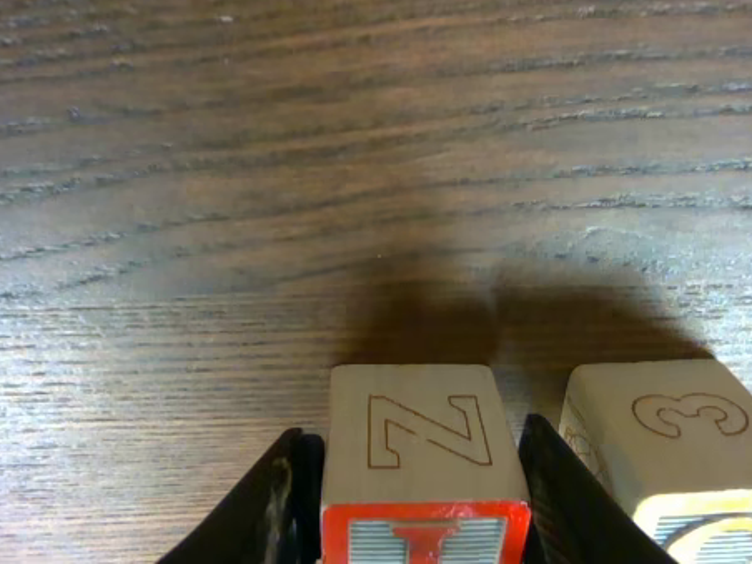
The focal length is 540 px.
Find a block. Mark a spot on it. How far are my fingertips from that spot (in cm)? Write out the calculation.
Where the fingertips would meet: at (394, 456), depth ≈ 9.5 cm
Block: at (423, 486), depth ≈ 7.5 cm
Ahead = object depth - fingertip depth = 7.5 - 9.5 = -2.0 cm
Right of the fingertips ≈ 0.4 cm
Down from the fingertips ≈ -0.3 cm
Distance = √(ahead² + right² + down²) = √((-2.0)² + 0.4² + (-0.3)²) = 2.1 cm
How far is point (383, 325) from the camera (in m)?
0.097
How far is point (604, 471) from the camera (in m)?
0.087
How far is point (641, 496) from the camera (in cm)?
7.8
